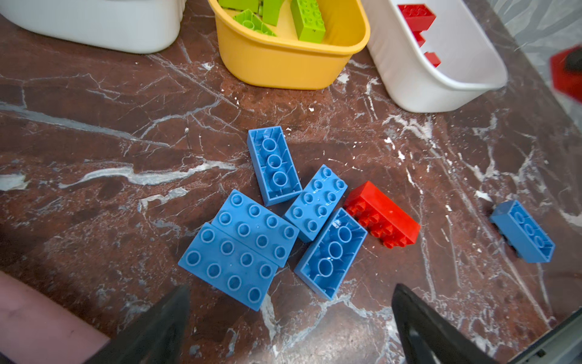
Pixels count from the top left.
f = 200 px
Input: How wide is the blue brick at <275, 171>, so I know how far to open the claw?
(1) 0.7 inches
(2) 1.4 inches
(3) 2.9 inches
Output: (2)
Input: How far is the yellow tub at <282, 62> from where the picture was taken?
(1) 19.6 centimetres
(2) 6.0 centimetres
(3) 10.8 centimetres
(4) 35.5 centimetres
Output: (1)
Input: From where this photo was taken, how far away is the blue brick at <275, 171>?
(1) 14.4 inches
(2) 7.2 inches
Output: (2)
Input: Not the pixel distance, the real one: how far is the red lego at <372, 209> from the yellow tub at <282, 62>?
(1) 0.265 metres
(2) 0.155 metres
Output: (2)
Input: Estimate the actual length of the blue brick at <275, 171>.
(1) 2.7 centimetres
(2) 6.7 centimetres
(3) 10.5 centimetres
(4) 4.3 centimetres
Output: (2)
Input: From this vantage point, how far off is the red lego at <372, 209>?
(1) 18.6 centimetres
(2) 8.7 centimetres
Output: (1)
